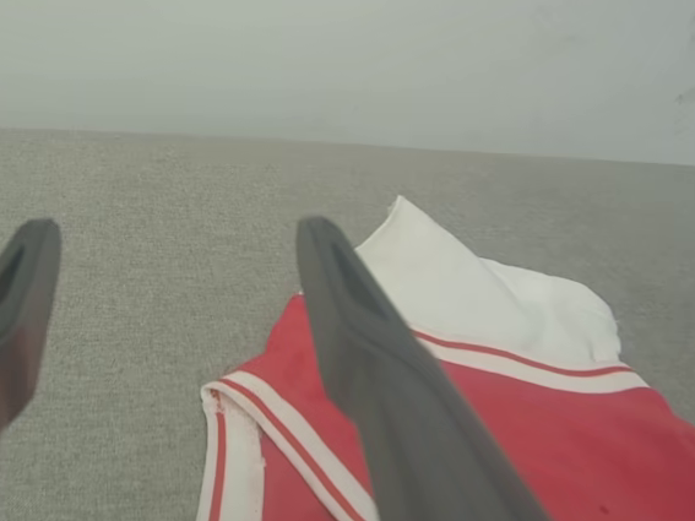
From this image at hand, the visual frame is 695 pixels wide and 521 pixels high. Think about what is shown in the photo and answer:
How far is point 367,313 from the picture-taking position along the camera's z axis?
85mm

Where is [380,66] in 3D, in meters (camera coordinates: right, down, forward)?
(0.035, -0.210, 0.659)

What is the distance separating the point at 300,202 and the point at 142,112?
11.37 inches

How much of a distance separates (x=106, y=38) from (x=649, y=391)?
0.505 m

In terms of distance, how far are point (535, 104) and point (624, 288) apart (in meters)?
0.402

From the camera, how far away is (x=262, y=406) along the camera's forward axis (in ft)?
0.834

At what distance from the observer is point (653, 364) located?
36.6 cm

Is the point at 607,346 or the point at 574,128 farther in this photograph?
the point at 574,128

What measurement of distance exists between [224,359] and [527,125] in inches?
23.88

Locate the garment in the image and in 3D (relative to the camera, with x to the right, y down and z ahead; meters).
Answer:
(584, 482), at (0.087, 0.084, 0.262)

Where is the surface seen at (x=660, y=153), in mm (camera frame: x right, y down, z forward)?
(401, -143, 881)

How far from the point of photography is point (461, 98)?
723 millimetres

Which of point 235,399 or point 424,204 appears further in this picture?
point 424,204

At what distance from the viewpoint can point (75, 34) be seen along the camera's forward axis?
1.708ft

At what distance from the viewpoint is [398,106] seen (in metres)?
0.700

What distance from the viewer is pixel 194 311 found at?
0.292 meters

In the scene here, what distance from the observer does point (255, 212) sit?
378 millimetres

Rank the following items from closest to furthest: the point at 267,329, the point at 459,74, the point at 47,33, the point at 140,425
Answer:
the point at 140,425 < the point at 267,329 < the point at 47,33 < the point at 459,74
